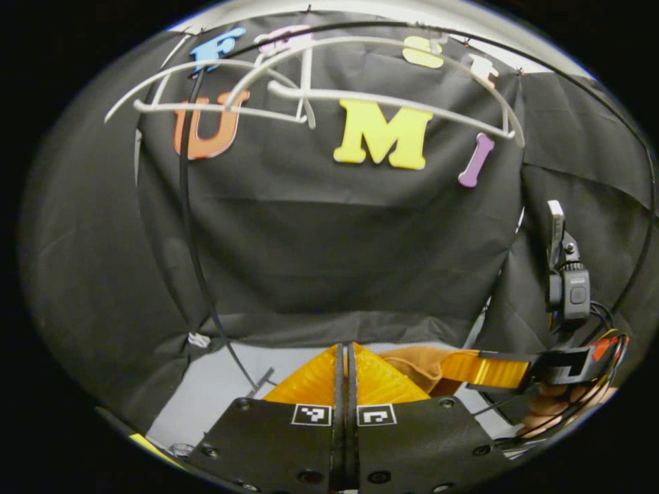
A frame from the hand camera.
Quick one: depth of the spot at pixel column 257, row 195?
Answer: Approximately 27.0 inches.
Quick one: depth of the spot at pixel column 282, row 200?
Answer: Approximately 27.4 inches.
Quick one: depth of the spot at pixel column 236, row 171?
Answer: Approximately 25.3 inches.
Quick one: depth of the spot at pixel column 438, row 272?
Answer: Approximately 32.6 inches.
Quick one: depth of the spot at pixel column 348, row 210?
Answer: Approximately 28.2 inches.
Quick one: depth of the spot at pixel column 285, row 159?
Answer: Approximately 25.2 inches.
